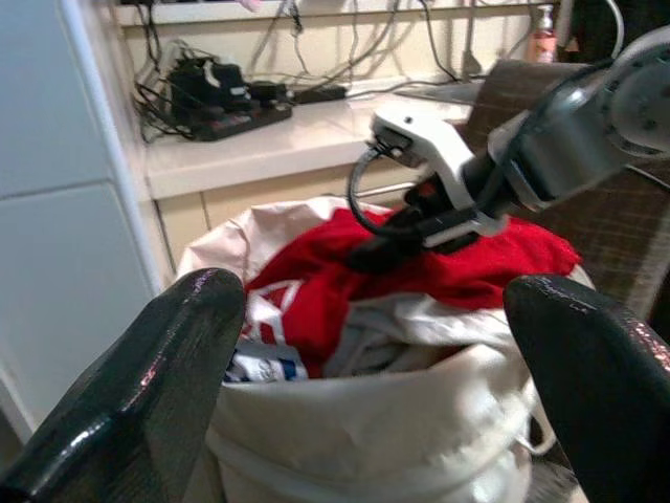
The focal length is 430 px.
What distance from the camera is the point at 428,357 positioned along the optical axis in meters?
0.319

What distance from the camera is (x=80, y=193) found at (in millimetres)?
291

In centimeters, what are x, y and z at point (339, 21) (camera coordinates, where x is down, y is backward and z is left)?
(-54.8, -100.6, -0.4)

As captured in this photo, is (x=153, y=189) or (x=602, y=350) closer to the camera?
(x=602, y=350)

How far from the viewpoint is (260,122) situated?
2.605ft

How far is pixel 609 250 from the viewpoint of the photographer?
54.4cm

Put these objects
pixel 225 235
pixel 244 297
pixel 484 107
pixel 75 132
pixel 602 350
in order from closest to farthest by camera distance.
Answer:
pixel 602 350
pixel 244 297
pixel 75 132
pixel 225 235
pixel 484 107

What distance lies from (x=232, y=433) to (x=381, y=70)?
1.014 meters

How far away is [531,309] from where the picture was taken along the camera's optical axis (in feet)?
0.299

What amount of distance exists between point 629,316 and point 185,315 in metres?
0.075

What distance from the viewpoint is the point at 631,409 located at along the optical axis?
0.064 meters

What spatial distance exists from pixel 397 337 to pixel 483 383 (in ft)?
0.229

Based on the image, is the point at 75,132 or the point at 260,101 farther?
the point at 260,101

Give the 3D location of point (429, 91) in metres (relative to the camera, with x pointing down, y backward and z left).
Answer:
(-0.370, -0.979, -0.212)

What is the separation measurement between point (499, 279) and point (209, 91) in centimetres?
67.8

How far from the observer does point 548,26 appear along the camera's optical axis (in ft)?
3.796

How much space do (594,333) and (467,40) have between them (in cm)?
127.4

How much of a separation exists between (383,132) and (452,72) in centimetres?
104.5

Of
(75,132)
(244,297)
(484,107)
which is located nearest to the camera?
(244,297)

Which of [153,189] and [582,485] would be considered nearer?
[582,485]

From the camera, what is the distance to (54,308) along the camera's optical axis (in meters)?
0.310

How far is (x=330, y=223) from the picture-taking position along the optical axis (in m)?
0.378

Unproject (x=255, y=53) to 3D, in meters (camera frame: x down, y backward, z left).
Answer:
(-0.452, -0.966, 0.187)
